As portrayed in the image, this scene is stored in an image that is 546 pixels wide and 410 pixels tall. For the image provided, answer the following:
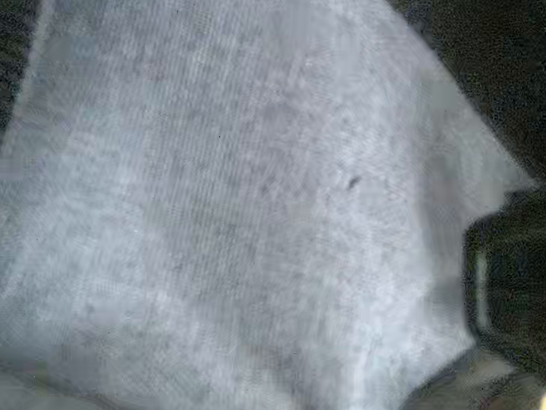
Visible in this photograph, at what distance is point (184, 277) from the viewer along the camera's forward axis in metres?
0.07

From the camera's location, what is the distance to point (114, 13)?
0.227 feet

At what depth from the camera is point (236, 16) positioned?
0.231ft

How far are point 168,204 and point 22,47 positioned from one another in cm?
2.4

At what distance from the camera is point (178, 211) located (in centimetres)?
7.0

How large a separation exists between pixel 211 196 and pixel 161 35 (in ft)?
0.07

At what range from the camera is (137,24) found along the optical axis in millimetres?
69

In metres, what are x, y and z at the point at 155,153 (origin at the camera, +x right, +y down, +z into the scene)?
(-0.015, -0.006, 0.069)

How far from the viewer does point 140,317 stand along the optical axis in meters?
0.07

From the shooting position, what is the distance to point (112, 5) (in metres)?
0.07

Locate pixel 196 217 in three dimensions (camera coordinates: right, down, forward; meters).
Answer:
(-0.010, 0.002, 0.070)

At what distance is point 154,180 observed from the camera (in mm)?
69

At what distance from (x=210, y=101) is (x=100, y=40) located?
0.050 feet

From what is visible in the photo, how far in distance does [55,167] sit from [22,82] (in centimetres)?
1.0

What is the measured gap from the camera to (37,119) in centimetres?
6.7

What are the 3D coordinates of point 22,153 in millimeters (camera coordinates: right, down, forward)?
(-30, -6, 67)
